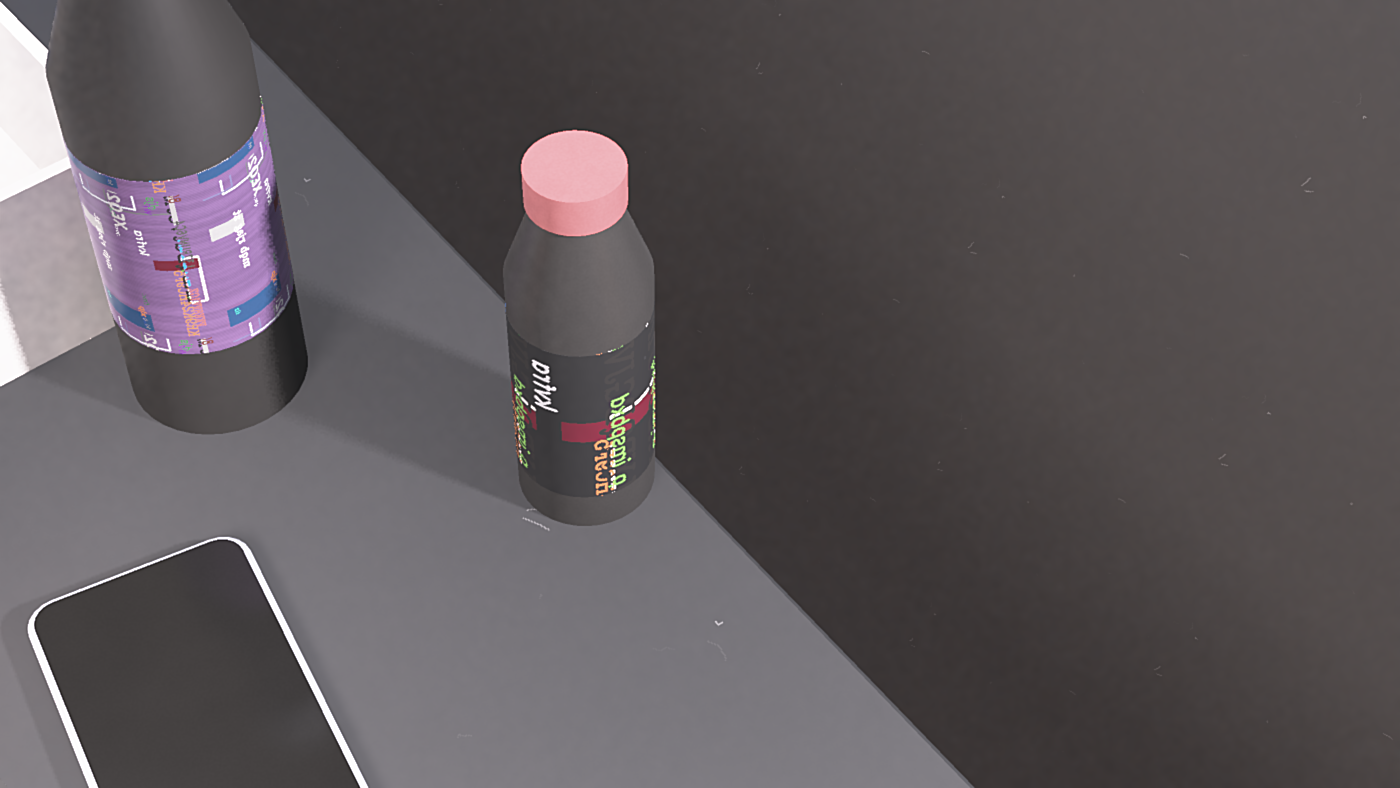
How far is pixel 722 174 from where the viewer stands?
3.878 feet

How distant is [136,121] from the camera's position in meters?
0.62

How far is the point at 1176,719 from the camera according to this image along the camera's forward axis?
105.8cm

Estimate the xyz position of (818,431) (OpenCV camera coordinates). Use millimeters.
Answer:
(68, 21, 1230)

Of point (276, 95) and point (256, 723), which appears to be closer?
point (256, 723)

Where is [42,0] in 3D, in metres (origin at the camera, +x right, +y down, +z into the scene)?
(-0.266, -0.159, 0.871)

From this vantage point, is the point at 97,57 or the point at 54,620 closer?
the point at 97,57

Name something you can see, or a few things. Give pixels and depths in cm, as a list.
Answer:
- bottle [581, 334]: 62.9 cm

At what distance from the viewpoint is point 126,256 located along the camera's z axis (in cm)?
66.1

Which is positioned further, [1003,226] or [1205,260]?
[1003,226]

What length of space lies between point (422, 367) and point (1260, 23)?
1.084 feet

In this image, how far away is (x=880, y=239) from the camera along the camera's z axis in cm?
107.8

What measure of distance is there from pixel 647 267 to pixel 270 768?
0.600 ft

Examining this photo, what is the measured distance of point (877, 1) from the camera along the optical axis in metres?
0.98

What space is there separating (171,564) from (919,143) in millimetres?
462

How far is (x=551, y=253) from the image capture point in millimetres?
616

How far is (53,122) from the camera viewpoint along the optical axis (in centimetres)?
75.4

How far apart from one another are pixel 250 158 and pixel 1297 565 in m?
0.50
